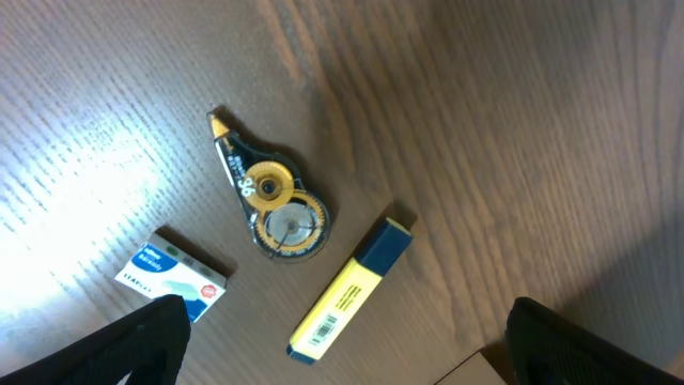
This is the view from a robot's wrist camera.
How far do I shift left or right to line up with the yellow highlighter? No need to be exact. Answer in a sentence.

Laterally, the yellow highlighter lies away from the gripper tips by 10 mm right.

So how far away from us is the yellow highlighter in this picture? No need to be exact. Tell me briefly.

The camera depth at the yellow highlighter is 222 mm.

